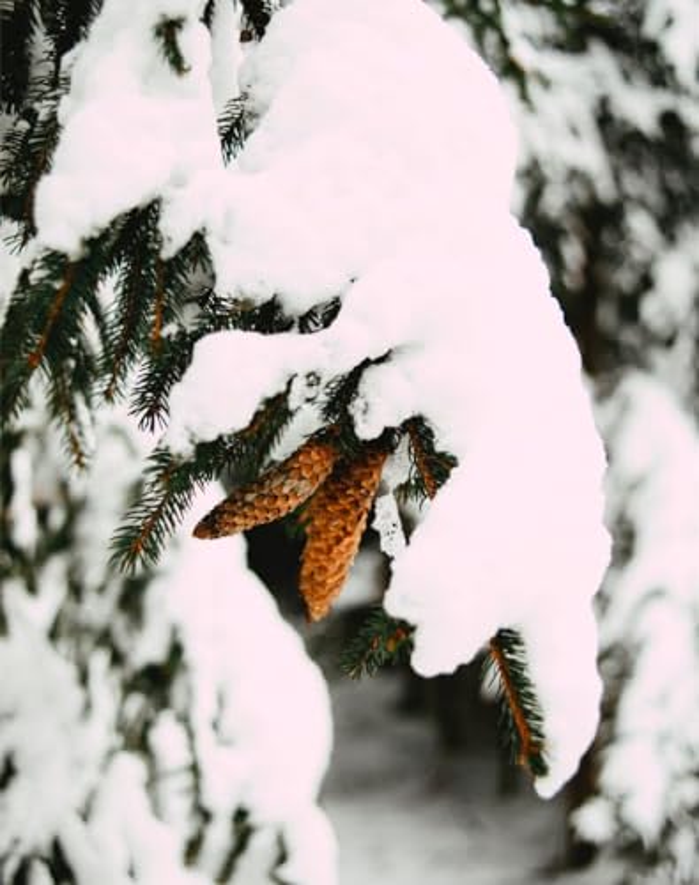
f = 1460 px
Query: Could you tell me how far apart the spruce branch @ [186, 484] and the cluster of pine cones @ [319, 517] really are? I need it in centimeters.
Result: 9.2
Query: What is the true 3D distance from the thin brown twig @ [52, 317] to the point at [402, 432]? I need it in centimeters.
Result: 25.0
Query: I'm checking: the pine cone @ [337, 528] further than 60 centimeters from the camera? Answer yes or no.
Result: yes
